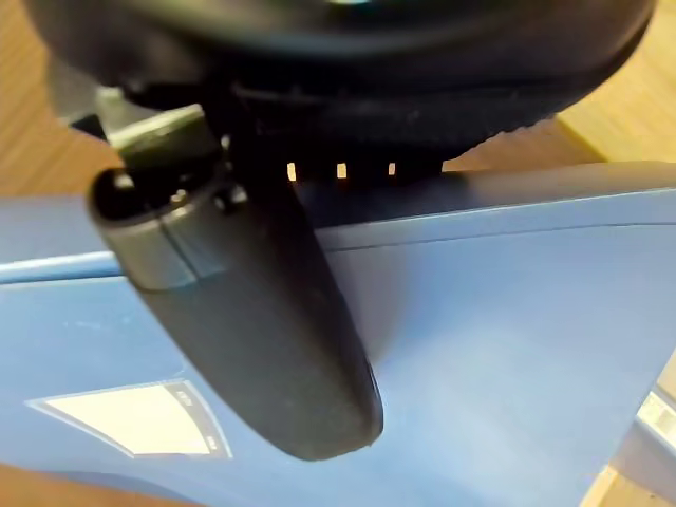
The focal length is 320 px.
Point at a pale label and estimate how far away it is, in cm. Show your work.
Location: (136, 417)
Opposite edges: (53, 417), (215, 418)
Size in pixels = sqrt((215 - 53)^2 + (418 - 417)^2) = 162 px
True size: about 6.6 cm
Depth = focal length * true size / size in pixels = 320 * 6.6 / 162 = 13.0 cm
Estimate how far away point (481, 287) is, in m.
0.087
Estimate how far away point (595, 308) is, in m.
0.092
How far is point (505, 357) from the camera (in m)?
0.103
